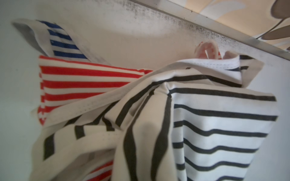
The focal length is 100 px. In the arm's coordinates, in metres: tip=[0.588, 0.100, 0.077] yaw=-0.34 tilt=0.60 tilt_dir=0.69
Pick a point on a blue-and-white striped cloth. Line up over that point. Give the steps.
Blue-and-white striped cloth: at (62, 40)
Spot straight below the gripper: (131, 129)
Gap right in the picture ≈ -0.077 m
Gap up in the picture ≈ 0.100 m
Picture right, in the arm's axes = (cos(yaw), sin(yaw)) = (cos(-0.34), sin(-0.34)) = (0.943, -0.333)
Picture up, in the arm's axes = (-sin(yaw), cos(yaw)) = (0.333, 0.943)
Move = gap right × picture right + gap up × picture up = -0.077 × (0.943, -0.333) + 0.100 × (0.333, 0.943) = (-0.039, 0.120) m
Goal = tip + move = (0.588, 0.100) + (-0.039, 0.120) = (0.549, 0.220) m
Length of the move = √((-0.039)² + 0.120²) = 0.126 m
Lined up before the move (within 0.02 m)? 0.126 ≥ 0.02, so no
